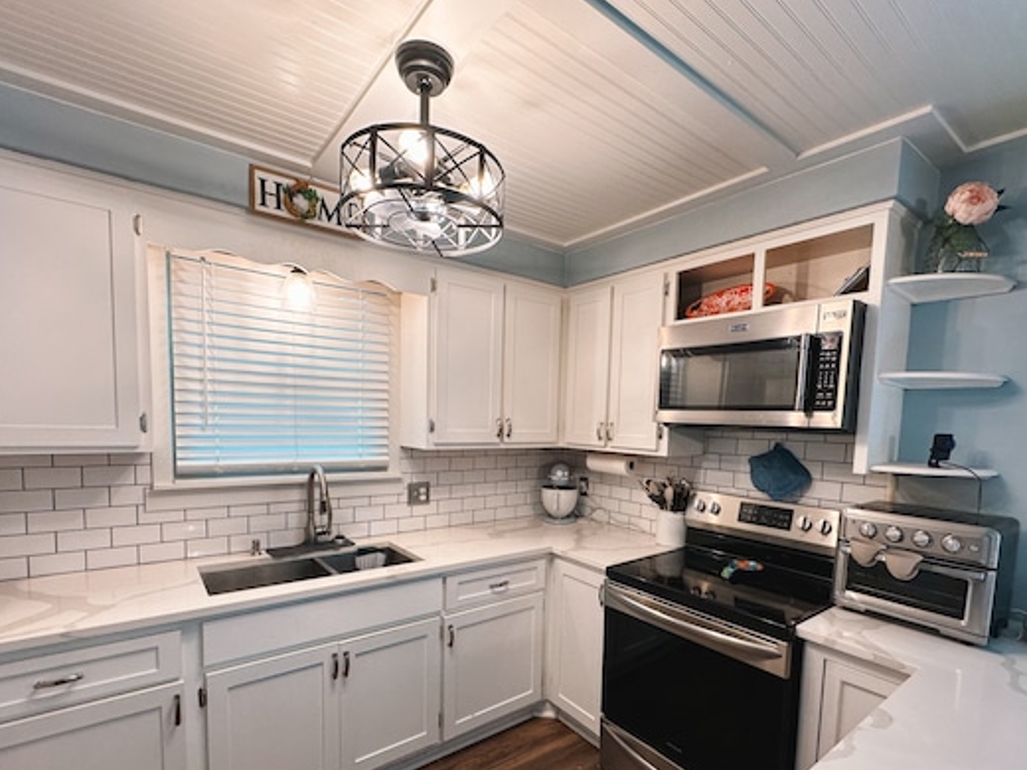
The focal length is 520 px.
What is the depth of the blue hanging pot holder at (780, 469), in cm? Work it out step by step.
Edges: (758, 453), (799, 499)
Physical size ≈ 26.2 cm
Size in pixels = √((799 − 758)² + (499 − 453)²) = 62 px
Depth = focal length × physical size ÷ size in pixels = 520 × 26.2 ÷ 62 = 219.7 cm
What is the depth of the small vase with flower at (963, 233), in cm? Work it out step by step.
Edges: (965, 182), (965, 272)
Physical size ≈ 28.6 cm
Size in pixels = 272 − 182 = 90 px
Depth = focal length × physical size ÷ size in pixels = 520 × 28.6 ÷ 90 = 165.2 cm
